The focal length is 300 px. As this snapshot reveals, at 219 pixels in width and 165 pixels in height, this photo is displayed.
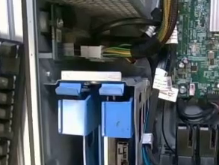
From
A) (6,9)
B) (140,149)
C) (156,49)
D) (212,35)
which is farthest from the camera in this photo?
(6,9)

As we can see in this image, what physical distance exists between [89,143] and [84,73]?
2.68 inches

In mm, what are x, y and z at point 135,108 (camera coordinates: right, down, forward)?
(19, 19, 215)

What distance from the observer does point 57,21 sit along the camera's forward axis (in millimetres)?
234

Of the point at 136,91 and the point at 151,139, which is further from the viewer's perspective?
the point at 151,139

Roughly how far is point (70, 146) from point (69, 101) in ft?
0.26

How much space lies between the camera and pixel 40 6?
0.22 metres

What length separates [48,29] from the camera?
0.23 meters

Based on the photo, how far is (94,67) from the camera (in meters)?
0.29

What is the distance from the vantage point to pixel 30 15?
208 mm

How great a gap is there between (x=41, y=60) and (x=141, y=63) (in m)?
0.13

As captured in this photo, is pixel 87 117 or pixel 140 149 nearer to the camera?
pixel 87 117

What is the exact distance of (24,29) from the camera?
15.38 inches

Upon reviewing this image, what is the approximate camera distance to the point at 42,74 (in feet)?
0.72

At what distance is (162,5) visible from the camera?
0.26 m

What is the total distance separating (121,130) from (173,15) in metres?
0.12

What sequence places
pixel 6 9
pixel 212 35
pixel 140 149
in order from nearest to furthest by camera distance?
pixel 140 149, pixel 212 35, pixel 6 9

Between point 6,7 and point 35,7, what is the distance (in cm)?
21.2

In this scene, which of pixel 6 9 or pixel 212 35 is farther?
pixel 6 9

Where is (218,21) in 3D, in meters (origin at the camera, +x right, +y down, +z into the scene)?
(0.116, -0.065, 0.314)

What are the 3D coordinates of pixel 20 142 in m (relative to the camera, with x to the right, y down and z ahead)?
(-0.123, 0.083, 0.409)

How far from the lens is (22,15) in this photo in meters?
0.40

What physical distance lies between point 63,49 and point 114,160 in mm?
94
